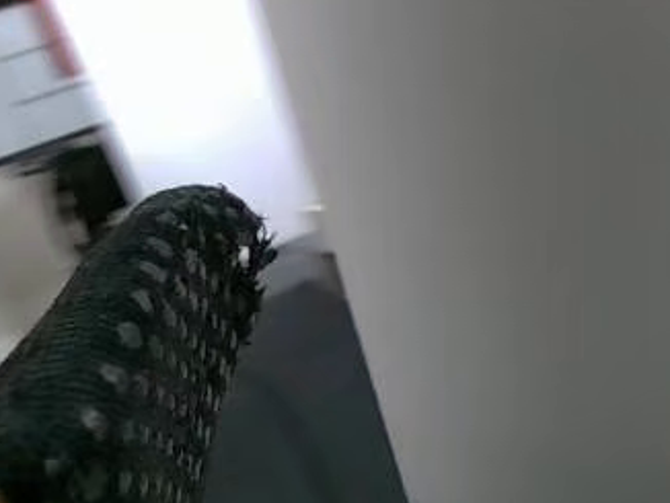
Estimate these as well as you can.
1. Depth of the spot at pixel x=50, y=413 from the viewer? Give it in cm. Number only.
6.2
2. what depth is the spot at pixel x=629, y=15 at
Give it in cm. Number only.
4.1
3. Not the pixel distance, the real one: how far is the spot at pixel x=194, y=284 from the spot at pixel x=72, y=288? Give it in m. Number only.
0.011
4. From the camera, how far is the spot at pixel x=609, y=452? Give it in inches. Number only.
2.1
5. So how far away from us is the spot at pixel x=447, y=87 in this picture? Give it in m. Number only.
0.047
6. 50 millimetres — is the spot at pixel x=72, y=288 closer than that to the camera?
No.
